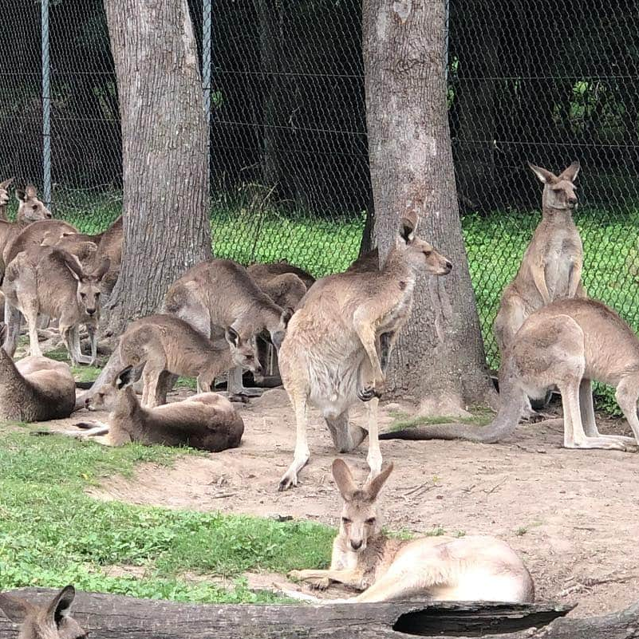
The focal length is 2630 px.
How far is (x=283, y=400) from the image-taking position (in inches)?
802

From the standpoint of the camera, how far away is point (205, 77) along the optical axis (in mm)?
23036

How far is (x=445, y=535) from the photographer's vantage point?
1213cm

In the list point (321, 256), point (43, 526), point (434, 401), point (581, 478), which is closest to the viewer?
point (43, 526)

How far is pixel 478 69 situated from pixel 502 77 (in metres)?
1.59

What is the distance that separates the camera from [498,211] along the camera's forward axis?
890 inches

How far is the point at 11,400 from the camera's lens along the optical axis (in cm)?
1794

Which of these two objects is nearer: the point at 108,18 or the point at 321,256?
the point at 108,18

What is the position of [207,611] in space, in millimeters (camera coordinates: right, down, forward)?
(-374, 972, 8759)

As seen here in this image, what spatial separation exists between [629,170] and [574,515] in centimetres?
627

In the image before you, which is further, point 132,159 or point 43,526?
point 132,159

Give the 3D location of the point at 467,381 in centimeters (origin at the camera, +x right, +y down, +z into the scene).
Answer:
(103, 44, 1848)

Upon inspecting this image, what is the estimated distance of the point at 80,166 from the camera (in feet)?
93.5

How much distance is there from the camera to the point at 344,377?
1635 cm

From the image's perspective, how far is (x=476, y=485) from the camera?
49.1ft

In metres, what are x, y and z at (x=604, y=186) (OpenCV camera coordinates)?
(2.25, -1.05, 20.85)

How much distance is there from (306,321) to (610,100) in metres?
4.18

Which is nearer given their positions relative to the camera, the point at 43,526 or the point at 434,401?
the point at 43,526

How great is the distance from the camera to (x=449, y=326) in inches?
718

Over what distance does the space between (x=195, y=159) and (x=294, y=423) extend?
3.63m

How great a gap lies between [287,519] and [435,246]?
4.39 metres

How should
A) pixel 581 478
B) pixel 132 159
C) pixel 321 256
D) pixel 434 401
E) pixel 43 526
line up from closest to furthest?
pixel 43 526, pixel 581 478, pixel 434 401, pixel 132 159, pixel 321 256

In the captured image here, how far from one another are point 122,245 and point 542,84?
13.2ft
